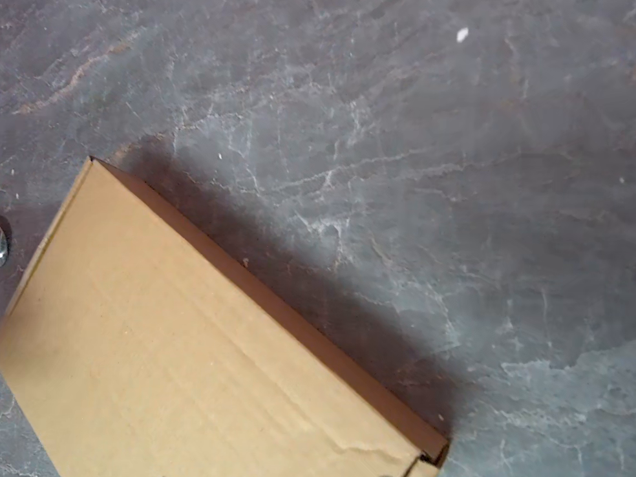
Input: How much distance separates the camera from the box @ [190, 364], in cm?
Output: Roughly 23.2 cm from the viewpoint.
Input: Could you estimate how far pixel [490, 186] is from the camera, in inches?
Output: The depth is 9.7 in.
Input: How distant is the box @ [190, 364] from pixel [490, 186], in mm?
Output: Estimated: 186 mm.
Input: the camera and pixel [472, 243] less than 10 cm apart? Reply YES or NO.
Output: NO
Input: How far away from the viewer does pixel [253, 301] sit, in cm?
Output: 22.8 cm.
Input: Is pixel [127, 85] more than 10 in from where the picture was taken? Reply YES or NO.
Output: YES
